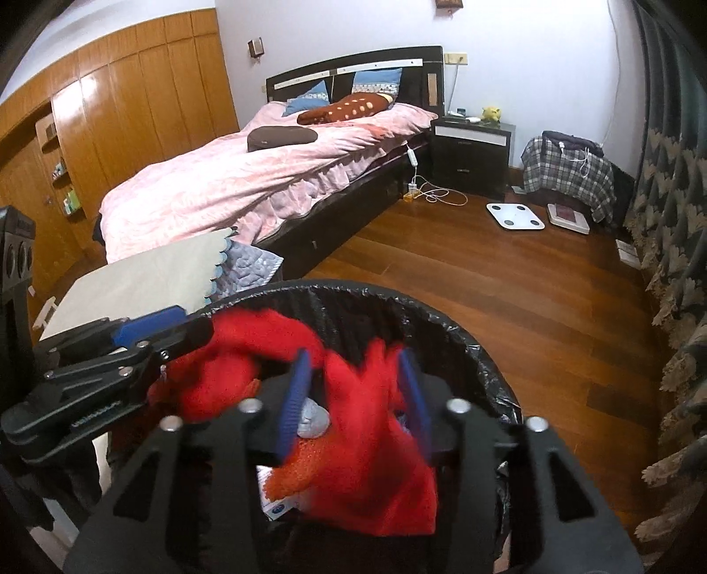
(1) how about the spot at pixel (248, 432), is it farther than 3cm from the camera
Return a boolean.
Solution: True
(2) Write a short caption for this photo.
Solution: A gripper works over a lined bin holding red items in a bedroom with a wooden floor.
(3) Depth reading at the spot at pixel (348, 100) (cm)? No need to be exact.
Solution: Approx. 140cm
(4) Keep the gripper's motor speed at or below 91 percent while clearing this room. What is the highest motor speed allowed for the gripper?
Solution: 91 percent
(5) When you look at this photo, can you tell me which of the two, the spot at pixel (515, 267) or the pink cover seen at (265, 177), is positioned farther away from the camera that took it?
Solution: The spot at pixel (515, 267)
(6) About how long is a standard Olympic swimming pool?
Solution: An Olympic swimming pool is 50 metres long.
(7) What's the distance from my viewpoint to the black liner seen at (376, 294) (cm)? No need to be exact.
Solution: Approx. 28cm
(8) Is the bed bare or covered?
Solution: Covered with bedding
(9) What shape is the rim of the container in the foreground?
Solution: The rim is rounded, curving like a circle or oval.
